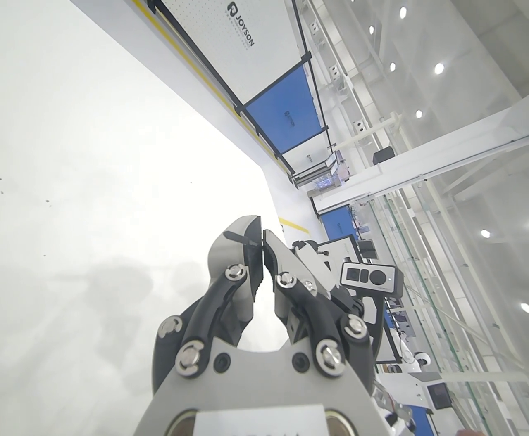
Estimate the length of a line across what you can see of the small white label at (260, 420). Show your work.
Actual size ≈ 3.3 cm
Endpoints: (195, 420), (325, 420)
Size in the image = 325 − 195 = 130 px
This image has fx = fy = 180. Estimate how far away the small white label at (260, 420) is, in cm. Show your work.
Depth = focal length × actual size ÷ size in the image = 180 × 3.3 ÷ 130 = 4.6 cm
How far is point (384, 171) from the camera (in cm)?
280.5
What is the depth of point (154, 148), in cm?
28.8
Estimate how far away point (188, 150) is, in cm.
36.3
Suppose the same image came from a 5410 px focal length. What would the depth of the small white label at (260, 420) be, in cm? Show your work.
Depth = focal length × actual size ÷ size in the image = 5410 × 3.3 ÷ 130 = 137.3 cm
